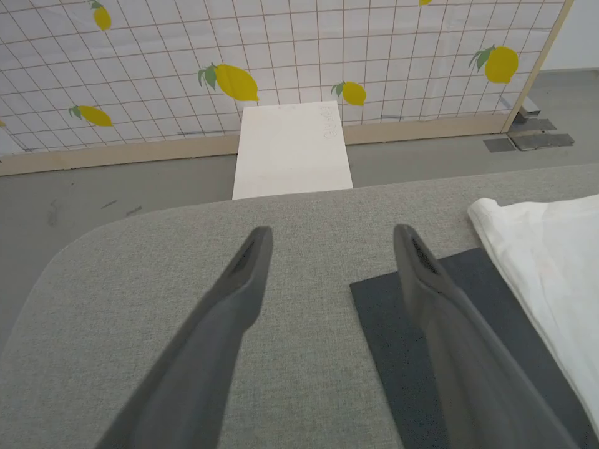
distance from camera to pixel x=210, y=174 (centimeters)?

It's 81.2 cm away.

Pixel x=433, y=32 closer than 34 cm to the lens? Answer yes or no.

no

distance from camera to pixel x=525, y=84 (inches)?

26.7 in or so.

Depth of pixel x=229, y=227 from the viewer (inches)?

It's about 10.8 in away.

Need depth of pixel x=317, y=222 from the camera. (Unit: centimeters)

Its depth is about 26.5 cm.

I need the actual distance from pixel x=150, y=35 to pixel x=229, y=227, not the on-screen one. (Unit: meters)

It's about 0.526 m.

